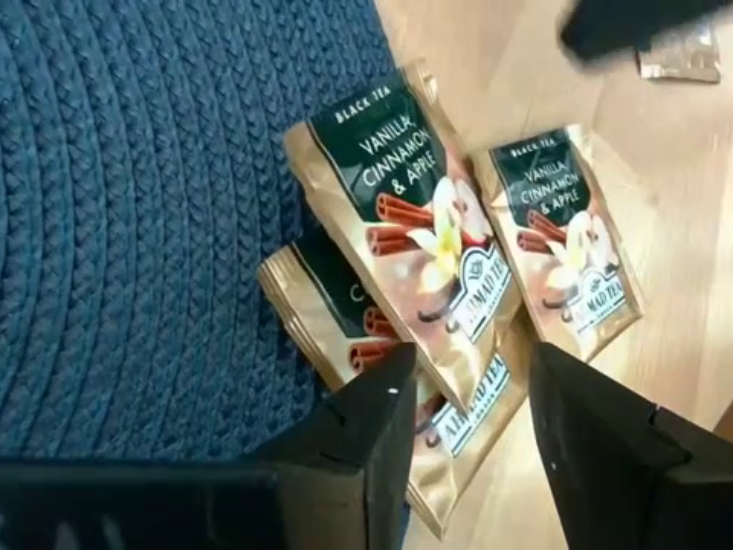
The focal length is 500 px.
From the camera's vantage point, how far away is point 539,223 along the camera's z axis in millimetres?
150

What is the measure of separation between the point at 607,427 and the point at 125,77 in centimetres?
11.3

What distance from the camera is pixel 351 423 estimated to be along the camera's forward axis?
0.07 meters

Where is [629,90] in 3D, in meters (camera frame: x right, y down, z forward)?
(0.113, -0.079, 0.201)

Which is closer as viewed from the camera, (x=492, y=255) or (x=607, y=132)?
(x=492, y=255)

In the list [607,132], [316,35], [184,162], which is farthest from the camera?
[607,132]

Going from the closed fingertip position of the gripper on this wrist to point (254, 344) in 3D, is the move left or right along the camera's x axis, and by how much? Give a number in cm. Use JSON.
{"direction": "left", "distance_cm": 4.6}

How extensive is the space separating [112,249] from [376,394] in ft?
0.20

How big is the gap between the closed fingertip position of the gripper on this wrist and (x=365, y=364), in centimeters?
2.3

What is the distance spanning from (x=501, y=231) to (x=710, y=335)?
131mm

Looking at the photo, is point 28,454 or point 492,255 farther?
point 492,255

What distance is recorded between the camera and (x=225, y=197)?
114 mm

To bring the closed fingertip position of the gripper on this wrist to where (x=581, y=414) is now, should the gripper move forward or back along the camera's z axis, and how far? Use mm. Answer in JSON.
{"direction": "back", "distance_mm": 33}

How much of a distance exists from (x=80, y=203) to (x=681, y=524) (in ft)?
0.36

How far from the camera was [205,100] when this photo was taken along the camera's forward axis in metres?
0.12

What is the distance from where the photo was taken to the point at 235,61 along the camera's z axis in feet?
0.40

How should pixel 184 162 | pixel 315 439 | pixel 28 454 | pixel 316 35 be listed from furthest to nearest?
pixel 316 35 > pixel 184 162 > pixel 28 454 > pixel 315 439

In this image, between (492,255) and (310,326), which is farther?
(492,255)

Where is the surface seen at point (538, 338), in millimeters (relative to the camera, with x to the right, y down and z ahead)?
(53, 20, 148)

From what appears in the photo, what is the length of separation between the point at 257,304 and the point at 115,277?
0.03 metres

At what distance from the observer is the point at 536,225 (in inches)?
5.86

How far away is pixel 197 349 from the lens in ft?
0.35

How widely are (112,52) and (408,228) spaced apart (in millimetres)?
72

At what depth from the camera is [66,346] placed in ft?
0.32

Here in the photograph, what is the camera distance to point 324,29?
13.4 cm

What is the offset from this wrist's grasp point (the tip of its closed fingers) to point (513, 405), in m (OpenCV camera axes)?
(0.022, 0.018, 0.033)

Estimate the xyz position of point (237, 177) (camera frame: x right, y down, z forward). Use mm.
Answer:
(-29, -22, 116)
